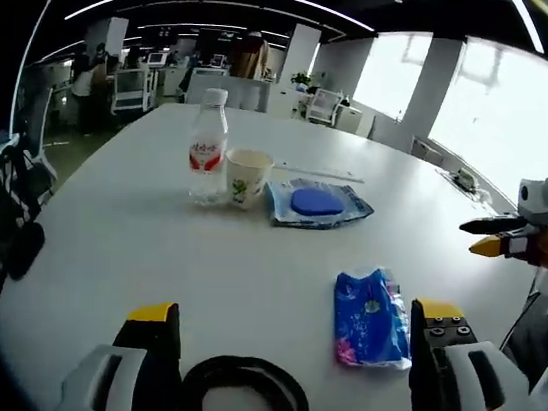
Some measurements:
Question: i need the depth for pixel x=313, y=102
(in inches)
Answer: Depth: 118.2 inches.

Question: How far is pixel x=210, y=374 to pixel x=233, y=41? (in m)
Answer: Around 3.596 meters, point to point.

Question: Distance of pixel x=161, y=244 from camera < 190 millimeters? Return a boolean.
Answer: False

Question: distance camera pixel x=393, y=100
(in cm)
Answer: Estimated at 284.0 centimeters.

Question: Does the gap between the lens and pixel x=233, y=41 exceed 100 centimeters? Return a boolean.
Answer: True

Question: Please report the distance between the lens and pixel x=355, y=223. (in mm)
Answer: 382 millimeters, roughly.

